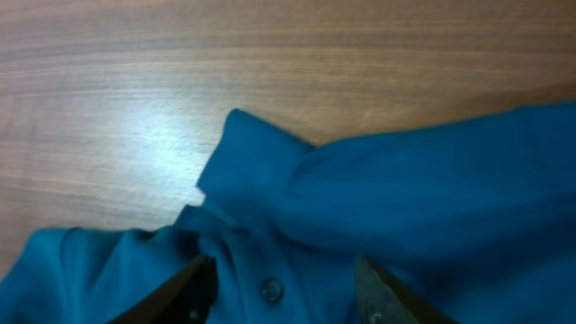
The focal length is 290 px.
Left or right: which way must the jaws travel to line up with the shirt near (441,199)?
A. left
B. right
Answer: B.
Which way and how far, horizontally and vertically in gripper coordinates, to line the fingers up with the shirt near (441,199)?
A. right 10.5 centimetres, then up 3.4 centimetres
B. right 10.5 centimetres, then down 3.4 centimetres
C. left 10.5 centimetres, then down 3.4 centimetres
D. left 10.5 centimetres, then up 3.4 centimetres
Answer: B.
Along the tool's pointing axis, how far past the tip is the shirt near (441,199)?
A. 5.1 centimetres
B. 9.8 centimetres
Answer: B.
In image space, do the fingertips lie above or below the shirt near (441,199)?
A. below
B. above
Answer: A.
